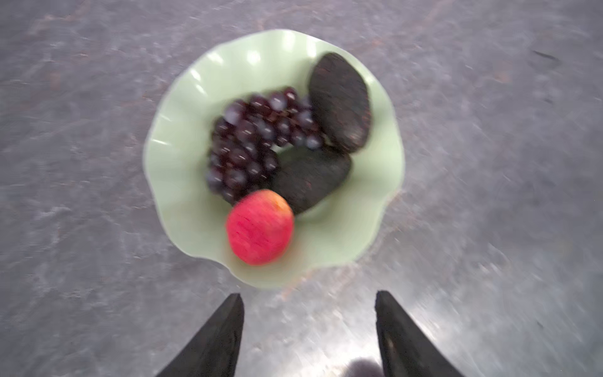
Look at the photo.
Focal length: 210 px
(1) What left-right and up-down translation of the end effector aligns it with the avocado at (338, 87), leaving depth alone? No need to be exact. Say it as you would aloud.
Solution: three centimetres right, eight centimetres up
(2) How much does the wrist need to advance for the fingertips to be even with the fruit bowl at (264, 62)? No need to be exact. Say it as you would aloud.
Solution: twenty centimetres
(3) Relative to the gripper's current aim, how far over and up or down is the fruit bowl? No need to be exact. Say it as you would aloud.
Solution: four centimetres left, ten centimetres up
